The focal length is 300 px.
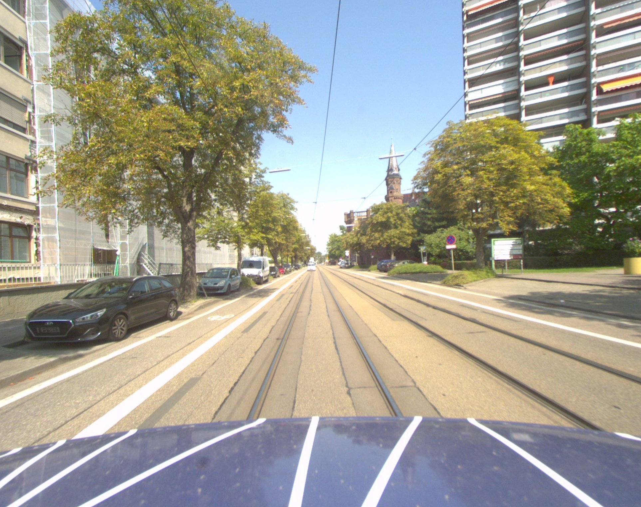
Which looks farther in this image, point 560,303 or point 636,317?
point 560,303

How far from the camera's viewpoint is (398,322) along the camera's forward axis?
804cm

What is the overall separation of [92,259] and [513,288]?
100 ft

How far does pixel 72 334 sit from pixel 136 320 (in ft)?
5.43

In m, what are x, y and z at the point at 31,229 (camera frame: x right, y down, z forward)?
(-19.18, -1.58, 19.88)

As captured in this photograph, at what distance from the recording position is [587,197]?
2300cm

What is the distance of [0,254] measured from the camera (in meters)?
20.1

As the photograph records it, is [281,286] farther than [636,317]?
Yes

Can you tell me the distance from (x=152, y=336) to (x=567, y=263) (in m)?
31.4

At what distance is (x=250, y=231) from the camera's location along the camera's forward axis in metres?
25.2

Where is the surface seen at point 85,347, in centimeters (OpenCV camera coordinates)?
(-496, 198, 624)

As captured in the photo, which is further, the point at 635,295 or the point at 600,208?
the point at 600,208

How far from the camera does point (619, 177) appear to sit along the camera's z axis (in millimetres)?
21256

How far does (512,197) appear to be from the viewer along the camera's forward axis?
1749cm

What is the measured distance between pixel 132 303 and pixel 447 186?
65.9 feet

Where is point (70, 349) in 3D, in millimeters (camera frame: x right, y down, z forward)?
(-5175, 1983, 6101)

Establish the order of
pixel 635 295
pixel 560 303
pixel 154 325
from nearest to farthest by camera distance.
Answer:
pixel 154 325 → pixel 560 303 → pixel 635 295

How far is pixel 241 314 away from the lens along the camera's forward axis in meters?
10.6

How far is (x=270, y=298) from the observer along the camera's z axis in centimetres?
1501

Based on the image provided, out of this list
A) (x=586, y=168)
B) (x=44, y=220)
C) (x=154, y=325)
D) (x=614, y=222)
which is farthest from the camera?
(x=614, y=222)

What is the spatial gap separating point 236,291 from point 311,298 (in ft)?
26.1

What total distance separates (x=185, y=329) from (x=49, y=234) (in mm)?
20343

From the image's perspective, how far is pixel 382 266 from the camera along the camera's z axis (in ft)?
128
